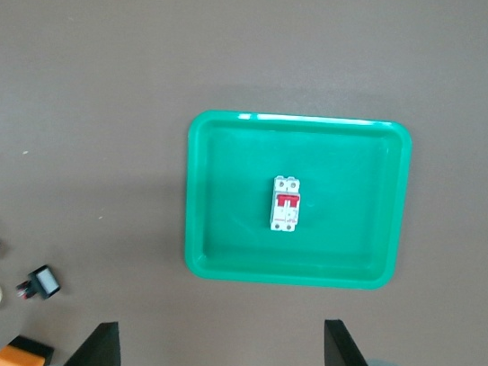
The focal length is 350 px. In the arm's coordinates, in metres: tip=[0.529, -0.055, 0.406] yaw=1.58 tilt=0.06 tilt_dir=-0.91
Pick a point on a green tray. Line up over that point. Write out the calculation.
Green tray: pixel (349, 163)
Going straight down, the gripper lands at: (248, 198)
Offset right in the picture ≈ 0.158 m
Offset up in the picture ≈ 0.055 m
Picture right, in the arm's axes = (cos(yaw), sin(yaw)) = (cos(1.58), sin(1.58)) = (-0.009, 1.000)
Picture up, in the arm's axes = (-sin(yaw), cos(yaw)) = (-1.000, -0.009)
Move = offset right × picture right + offset up × picture up = 0.158 × (-0.009, 1.000) + 0.055 × (-1.000, -0.009) = (-0.056, 0.158) m
Target = tip + move = (0.529, -0.055) + (-0.056, 0.158) = (0.473, 0.103) m
Distance to move = √((-0.056)² + 0.158²) = 0.168 m
Lined up already (within 0.02 m)? 0.168 ≥ 0.02, so no
